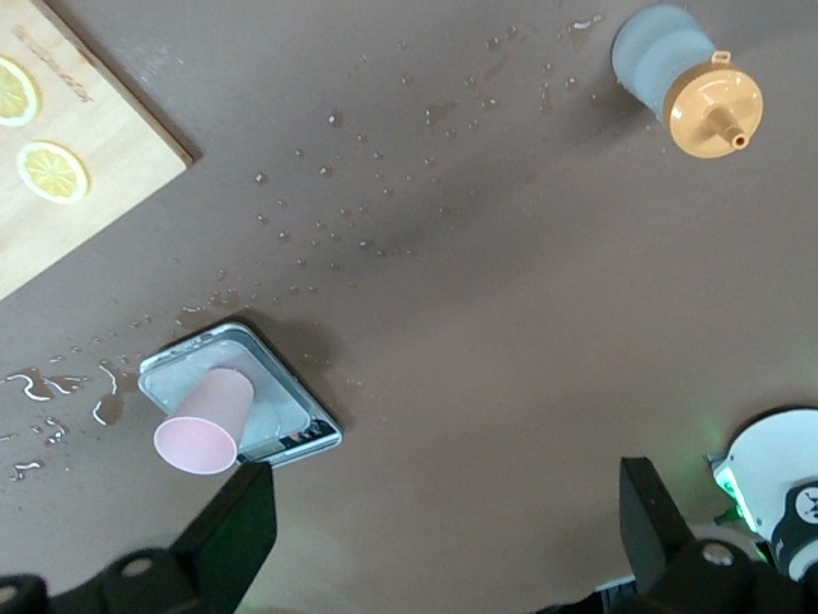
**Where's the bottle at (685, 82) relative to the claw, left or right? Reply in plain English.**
Right for the bottle at (685, 82).

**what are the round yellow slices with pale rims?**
lemon slices

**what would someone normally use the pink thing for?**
holding a drink

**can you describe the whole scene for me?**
a grey surface is splattered with water drops, with a pink cup lying on a clear-looking rectangular tray or container near dark gripper fingers. a pale wooden board with lemon slices sits in the upper left, and a blue bottle with an orange top is in the upper right. a white rounded device with a green light is partly visible at the lower right.

